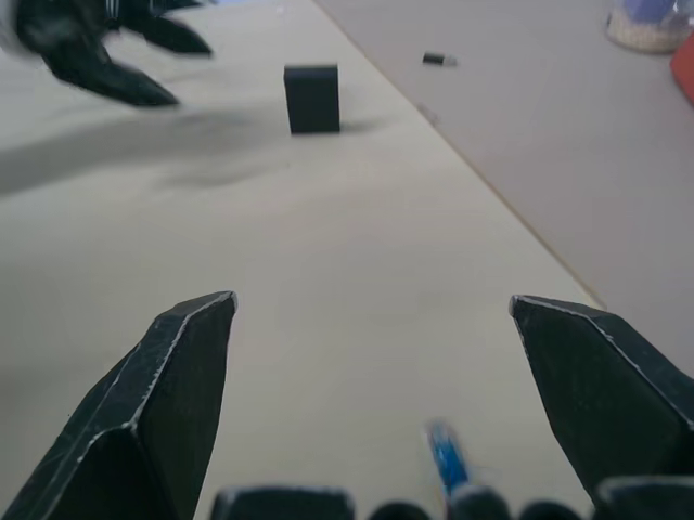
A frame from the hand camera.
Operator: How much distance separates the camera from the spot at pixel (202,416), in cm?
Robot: About 7.5 centimeters.
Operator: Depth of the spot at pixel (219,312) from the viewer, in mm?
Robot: About 90 millimeters.
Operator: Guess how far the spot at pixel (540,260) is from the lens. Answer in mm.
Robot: About 272 millimeters.
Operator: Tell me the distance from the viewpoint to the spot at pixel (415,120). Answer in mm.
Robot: About 375 millimeters.
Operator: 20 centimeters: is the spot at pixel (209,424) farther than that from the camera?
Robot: Nope.
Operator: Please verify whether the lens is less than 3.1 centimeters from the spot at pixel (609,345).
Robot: Nope.
